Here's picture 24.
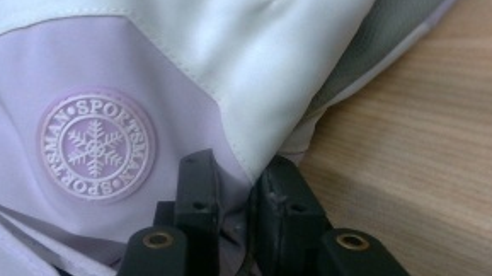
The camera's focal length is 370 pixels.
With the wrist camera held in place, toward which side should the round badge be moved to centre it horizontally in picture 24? right
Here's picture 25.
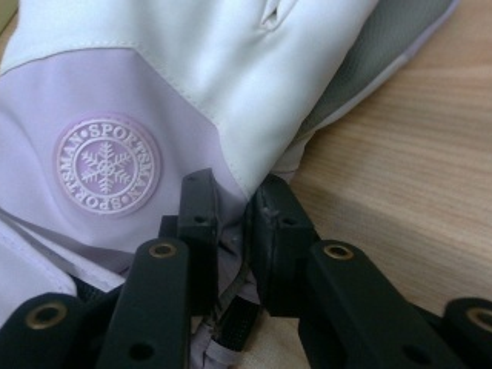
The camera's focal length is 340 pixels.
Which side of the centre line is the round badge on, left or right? left
